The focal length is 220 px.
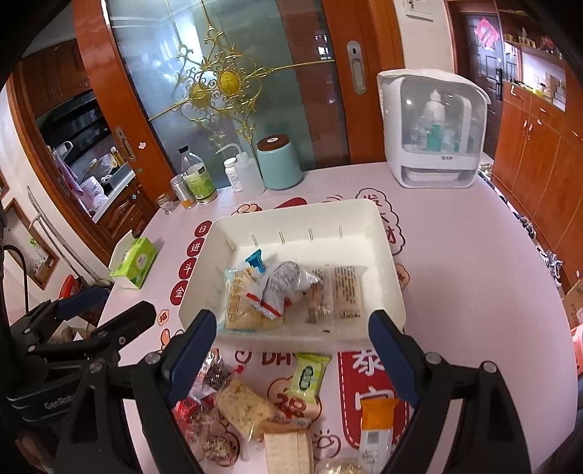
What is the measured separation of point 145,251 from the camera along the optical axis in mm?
503

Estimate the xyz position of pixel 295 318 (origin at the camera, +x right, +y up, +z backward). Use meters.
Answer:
(0.004, -0.100, -0.319)

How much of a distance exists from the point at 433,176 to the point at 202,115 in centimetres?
67.3

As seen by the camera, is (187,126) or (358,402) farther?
(187,126)

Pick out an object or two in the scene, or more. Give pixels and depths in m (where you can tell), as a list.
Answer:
- orange-topped packet [377,430]: 0.195 m
- clear brown-printed pack [346,291]
- yellow biscuit pack [244,298]: 0.350 m
- green packet [310,375]: 0.269 m
- puffed yellow bar [244,405]: 0.238 m
- pink tablecloth [473,274]: 0.311 m

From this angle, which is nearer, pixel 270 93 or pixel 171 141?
pixel 270 93

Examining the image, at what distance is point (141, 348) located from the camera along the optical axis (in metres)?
0.36

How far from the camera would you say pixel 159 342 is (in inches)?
14.28

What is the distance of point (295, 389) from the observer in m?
0.26

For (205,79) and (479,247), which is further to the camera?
(205,79)

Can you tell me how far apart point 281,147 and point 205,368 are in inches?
20.31

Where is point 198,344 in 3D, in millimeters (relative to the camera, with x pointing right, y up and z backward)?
(-44, -43, -91)

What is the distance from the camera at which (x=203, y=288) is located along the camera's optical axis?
361mm

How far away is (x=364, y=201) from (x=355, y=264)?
11.3cm

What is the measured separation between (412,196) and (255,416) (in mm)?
548

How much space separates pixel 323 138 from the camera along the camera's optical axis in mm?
614

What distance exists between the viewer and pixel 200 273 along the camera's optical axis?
36.1cm

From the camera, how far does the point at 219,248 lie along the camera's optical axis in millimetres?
430
